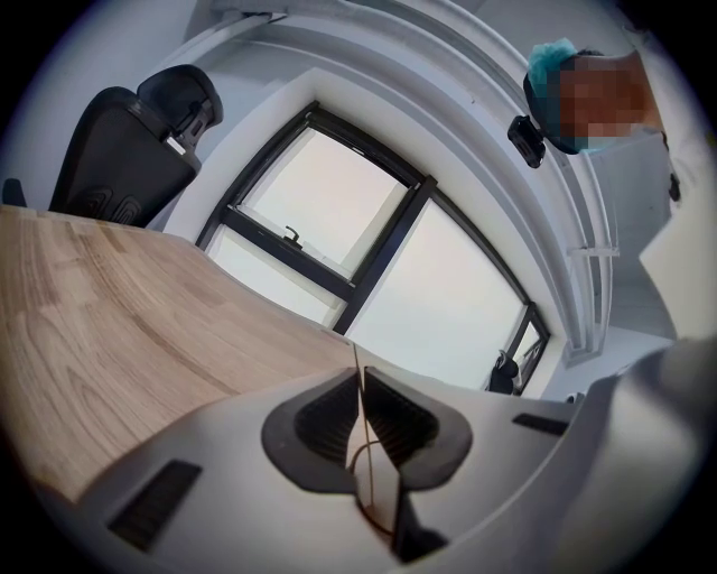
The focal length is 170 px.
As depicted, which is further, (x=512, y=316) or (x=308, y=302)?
(x=512, y=316)

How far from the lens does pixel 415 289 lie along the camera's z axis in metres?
1.034

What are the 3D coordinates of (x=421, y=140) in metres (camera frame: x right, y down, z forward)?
(0.332, -0.767, 0.691)

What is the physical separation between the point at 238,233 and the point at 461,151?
125.3cm

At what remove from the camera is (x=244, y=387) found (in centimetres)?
16.9

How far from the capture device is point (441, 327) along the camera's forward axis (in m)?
1.107

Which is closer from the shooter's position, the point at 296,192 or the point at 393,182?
the point at 296,192

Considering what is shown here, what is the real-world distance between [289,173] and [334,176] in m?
0.255

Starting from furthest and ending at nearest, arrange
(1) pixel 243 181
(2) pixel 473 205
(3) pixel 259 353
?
(2) pixel 473 205, (1) pixel 243 181, (3) pixel 259 353

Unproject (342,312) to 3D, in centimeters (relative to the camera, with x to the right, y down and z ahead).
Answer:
(-8.3, 13.0, 86.1)

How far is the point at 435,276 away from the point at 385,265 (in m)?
0.403

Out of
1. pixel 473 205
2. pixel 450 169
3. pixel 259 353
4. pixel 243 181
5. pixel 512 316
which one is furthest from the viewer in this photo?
pixel 512 316

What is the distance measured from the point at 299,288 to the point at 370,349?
21.94 inches

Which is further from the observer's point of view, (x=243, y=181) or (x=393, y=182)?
(x=393, y=182)

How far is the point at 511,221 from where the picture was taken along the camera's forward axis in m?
0.771

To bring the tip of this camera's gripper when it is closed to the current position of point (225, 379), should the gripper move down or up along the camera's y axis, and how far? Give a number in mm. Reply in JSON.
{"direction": "down", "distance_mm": 59}

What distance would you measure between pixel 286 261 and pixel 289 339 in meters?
0.560

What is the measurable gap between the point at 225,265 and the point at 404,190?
1127 mm

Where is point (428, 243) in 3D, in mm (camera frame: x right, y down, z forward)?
(452, -279, 1026)

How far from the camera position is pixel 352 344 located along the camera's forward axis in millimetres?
599

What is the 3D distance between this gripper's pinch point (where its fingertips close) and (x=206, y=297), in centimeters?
35.4

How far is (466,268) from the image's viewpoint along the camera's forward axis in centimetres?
110.8

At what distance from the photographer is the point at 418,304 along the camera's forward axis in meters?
1.048

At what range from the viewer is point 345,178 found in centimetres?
87.3

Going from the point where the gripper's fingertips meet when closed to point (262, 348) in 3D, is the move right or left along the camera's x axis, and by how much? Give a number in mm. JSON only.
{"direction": "left", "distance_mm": 177}

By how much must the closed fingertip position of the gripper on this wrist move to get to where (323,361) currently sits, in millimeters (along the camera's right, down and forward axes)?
(-87, 114, 247)

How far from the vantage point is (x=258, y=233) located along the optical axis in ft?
2.517
